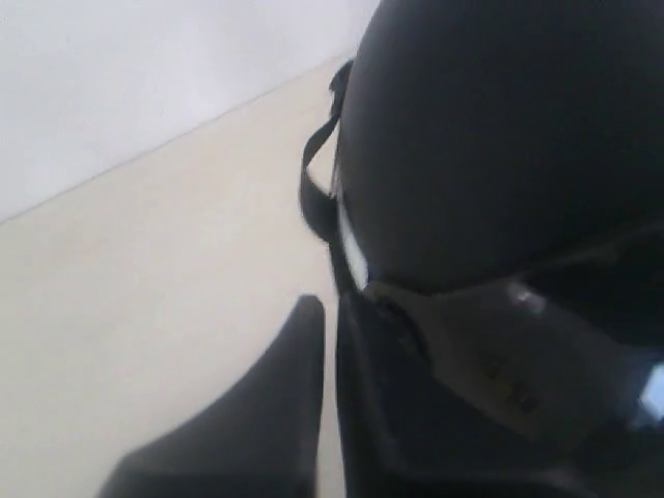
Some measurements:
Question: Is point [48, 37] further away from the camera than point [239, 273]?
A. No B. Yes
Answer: A

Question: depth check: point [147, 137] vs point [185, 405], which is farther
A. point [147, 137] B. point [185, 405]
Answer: A

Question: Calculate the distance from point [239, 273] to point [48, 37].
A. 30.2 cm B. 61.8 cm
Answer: A

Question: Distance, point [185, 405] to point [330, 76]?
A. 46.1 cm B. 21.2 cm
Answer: A

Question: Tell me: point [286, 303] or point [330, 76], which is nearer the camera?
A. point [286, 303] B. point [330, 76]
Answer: A

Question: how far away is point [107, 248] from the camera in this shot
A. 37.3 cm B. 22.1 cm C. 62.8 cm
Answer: C

